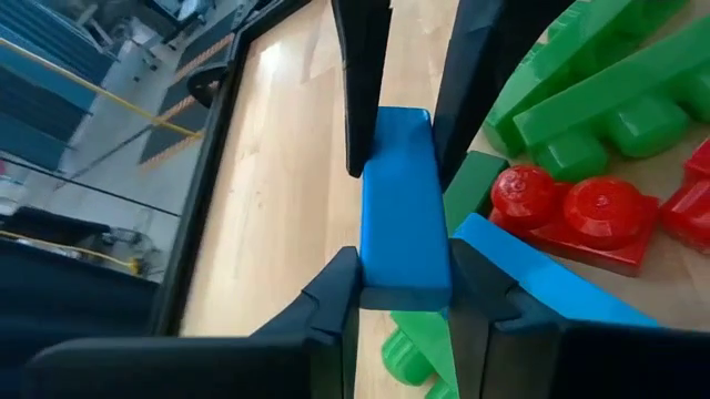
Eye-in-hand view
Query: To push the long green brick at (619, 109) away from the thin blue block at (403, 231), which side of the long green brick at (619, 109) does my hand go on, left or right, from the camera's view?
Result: left
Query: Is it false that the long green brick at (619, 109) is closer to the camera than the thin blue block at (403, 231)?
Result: yes
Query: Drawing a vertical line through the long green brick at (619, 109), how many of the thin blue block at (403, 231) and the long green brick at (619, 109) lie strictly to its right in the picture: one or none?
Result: none
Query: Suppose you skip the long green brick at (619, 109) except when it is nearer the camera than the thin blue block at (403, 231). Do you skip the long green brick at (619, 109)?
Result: yes
